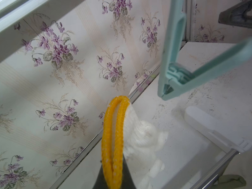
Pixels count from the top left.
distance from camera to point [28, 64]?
22.8 centimetres
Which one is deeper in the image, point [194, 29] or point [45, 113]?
Point [194, 29]
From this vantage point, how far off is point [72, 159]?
38.5 centimetres
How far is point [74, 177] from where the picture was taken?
33.4 centimetres
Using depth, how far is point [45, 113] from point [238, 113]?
51.7 centimetres
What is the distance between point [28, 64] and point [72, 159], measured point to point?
33.7 centimetres
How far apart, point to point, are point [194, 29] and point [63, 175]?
83.1 centimetres
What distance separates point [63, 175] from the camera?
36.1 centimetres
